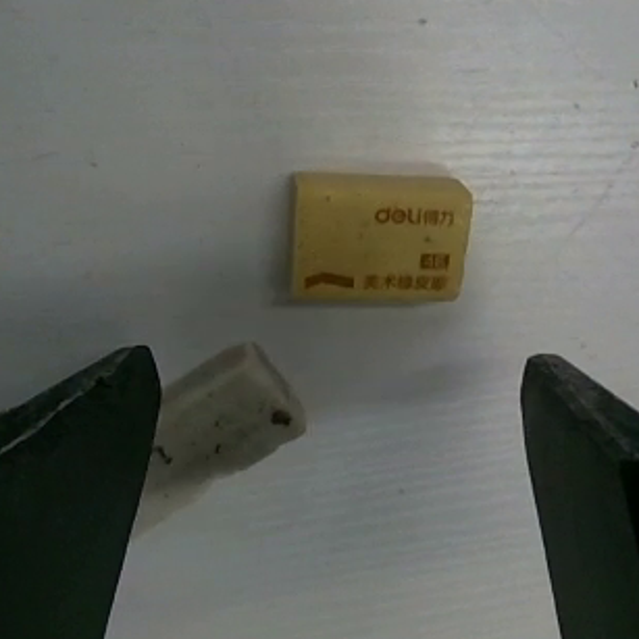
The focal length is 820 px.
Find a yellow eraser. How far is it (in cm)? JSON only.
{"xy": [377, 240], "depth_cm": 14.9}
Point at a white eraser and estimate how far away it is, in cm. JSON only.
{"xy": [225, 411], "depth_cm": 15.8}
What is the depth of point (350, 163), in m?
0.15
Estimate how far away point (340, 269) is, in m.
0.15
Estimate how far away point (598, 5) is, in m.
0.15
